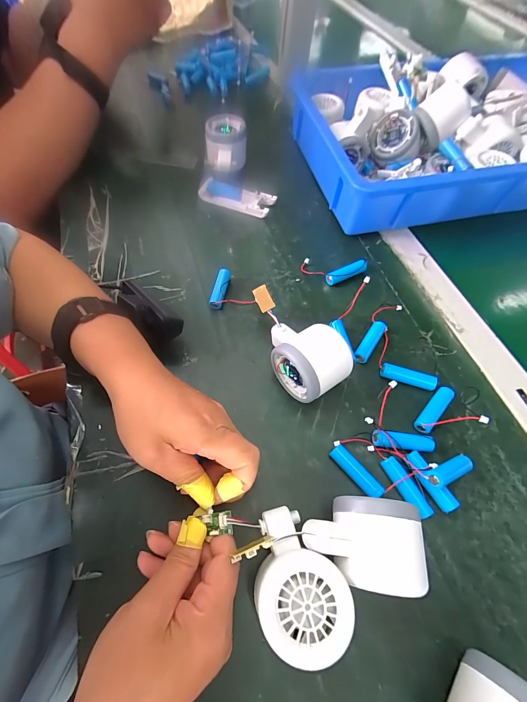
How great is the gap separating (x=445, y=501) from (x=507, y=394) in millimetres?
139

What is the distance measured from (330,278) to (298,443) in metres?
0.197

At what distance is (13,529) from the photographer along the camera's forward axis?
0.194 m

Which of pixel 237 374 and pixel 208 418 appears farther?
pixel 237 374

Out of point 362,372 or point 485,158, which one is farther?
point 485,158

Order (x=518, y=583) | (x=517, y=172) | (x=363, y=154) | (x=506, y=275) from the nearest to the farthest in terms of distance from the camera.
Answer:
(x=518, y=583) < (x=517, y=172) < (x=363, y=154) < (x=506, y=275)

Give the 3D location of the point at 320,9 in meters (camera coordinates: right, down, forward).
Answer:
(0.140, -0.888, 0.856)

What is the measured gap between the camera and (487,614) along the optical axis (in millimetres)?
224

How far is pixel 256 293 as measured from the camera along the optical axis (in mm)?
325

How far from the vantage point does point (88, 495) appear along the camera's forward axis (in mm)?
239

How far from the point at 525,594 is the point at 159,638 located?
26.7 centimetres

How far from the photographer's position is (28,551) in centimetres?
20.2

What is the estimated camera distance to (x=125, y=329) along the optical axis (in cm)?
24.7

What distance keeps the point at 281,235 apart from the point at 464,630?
0.421 metres

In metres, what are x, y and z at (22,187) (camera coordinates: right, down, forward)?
(-0.324, -0.217, 0.394)

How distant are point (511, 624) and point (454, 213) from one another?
1.382 ft

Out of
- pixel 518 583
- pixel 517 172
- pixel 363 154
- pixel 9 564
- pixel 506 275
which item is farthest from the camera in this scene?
pixel 506 275

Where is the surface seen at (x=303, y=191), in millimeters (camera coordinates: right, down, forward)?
(55, -230, 458)

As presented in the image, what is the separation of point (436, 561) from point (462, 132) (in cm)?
48.9

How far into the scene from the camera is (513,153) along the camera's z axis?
1.409 ft

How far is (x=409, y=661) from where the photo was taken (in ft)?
0.676

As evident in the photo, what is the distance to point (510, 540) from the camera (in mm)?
251

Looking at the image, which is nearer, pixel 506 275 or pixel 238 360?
pixel 238 360
